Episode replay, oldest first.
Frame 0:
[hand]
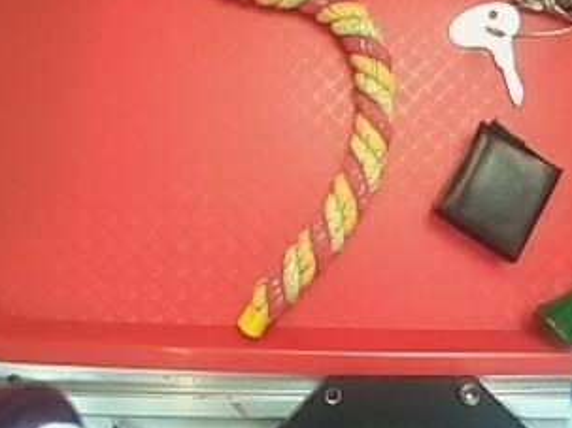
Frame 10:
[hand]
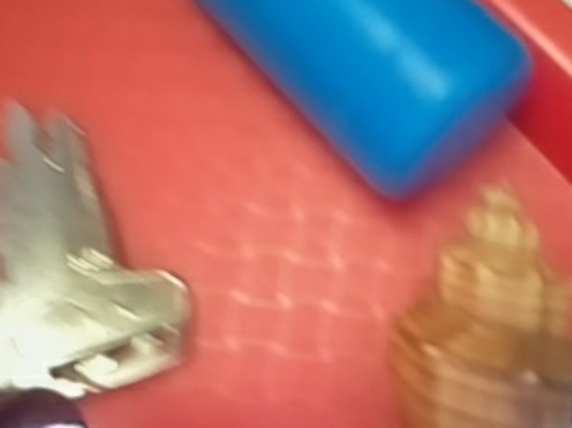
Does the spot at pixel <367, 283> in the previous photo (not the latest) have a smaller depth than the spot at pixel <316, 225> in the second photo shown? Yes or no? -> No
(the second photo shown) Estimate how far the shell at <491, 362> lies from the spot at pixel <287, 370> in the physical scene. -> 1.6 in
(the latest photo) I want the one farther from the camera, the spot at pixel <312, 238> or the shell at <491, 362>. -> The spot at pixel <312, 238>
